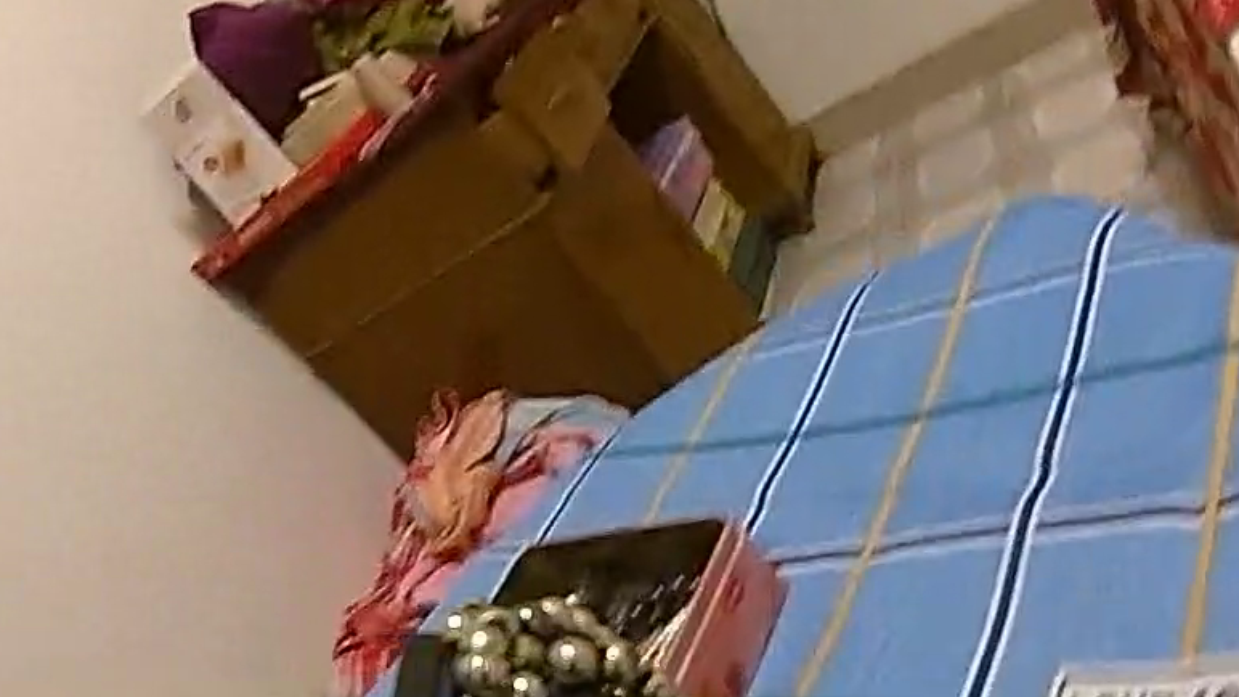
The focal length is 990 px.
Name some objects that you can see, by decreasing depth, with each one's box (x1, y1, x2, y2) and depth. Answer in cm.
purple cloth: [188, 2, 323, 140], 152.4 cm
white box: [146, 61, 295, 223], 149.4 cm

